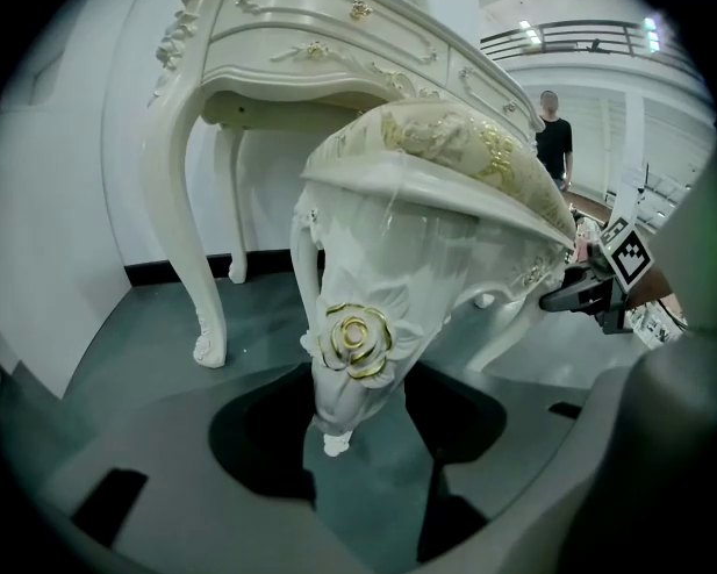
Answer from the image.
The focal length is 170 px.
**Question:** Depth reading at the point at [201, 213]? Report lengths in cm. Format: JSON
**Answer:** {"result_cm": 34.2}

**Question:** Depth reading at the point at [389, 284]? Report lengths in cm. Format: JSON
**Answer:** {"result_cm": 6.1}

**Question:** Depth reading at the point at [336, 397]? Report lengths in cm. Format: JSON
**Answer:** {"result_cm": 6.6}

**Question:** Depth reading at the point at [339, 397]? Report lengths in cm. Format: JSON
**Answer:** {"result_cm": 6.5}

